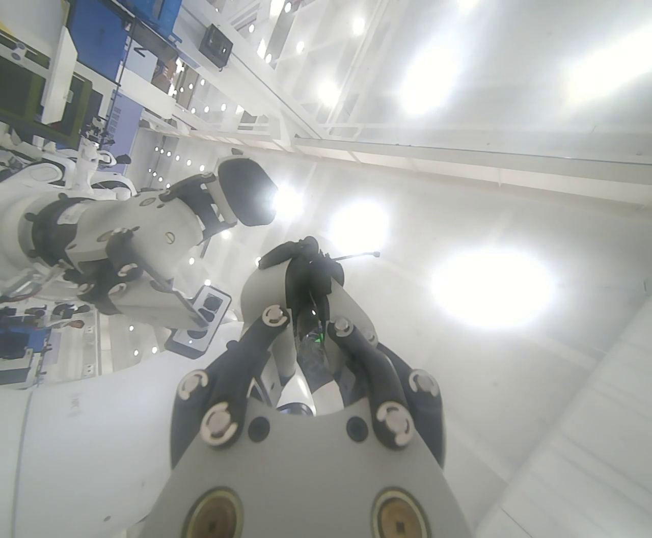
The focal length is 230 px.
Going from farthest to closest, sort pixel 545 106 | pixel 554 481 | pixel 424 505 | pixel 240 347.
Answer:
pixel 545 106 → pixel 554 481 → pixel 240 347 → pixel 424 505

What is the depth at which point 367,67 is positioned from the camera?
10.461ft

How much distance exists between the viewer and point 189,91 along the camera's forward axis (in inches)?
226.47

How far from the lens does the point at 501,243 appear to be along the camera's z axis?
6.565 ft

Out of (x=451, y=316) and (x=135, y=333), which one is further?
(x=135, y=333)

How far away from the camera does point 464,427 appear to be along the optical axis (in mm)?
1972

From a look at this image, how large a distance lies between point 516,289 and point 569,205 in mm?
768

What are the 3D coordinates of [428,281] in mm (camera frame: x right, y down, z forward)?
(1178, 146, 2334)

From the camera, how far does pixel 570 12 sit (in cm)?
184.8

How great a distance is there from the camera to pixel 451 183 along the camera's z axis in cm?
232.7

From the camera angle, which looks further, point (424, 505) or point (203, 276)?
point (203, 276)

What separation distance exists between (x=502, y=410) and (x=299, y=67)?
5.634 meters

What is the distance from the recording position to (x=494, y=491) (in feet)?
5.717

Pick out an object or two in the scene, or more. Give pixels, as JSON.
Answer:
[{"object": "strip", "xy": [351, 257]}]

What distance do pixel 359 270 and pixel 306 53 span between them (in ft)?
13.485

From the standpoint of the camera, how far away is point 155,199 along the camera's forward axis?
0.582ft

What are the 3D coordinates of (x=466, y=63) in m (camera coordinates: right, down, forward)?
(1.618, -2.150, 2.398)

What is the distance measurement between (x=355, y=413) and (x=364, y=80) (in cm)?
418.1
